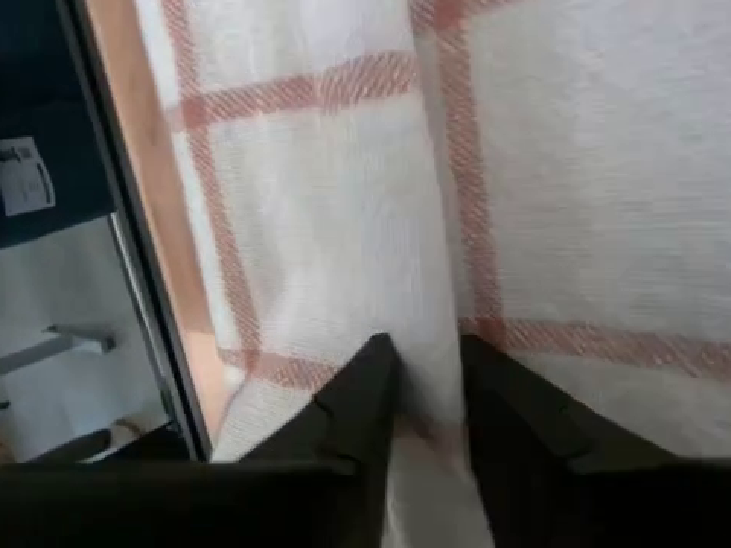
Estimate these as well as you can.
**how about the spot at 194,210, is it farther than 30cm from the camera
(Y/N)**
N.

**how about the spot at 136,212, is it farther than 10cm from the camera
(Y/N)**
Y.

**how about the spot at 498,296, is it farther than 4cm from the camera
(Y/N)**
Y.

